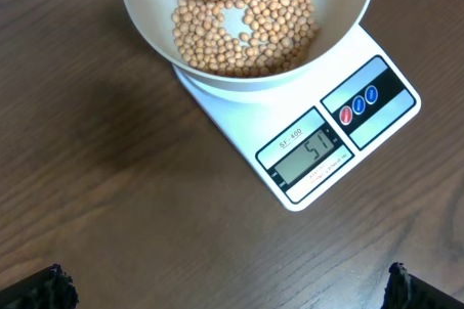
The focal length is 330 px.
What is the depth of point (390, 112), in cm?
29.0
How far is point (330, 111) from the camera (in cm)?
28.8
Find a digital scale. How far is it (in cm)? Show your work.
Position in the image: (304, 127)
Edge pixels: (233, 143), (366, 32)
Size in the image = sqrt((366 - 233)^2 + (143 - 32)^2) = 173 px
True size ≈ 15.4 cm
Depth = focal length * true size / size in the image = 330 * 15.4 / 173 = 29.4 cm
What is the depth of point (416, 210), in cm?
29.6
